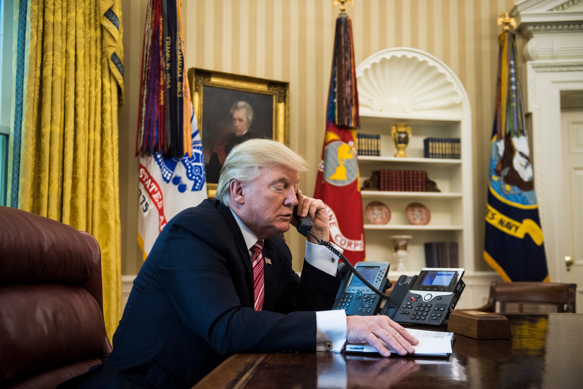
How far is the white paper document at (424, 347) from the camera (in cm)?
103.5
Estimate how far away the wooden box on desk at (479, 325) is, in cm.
119.0
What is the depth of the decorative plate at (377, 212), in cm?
403.5
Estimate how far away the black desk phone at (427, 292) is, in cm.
145.5
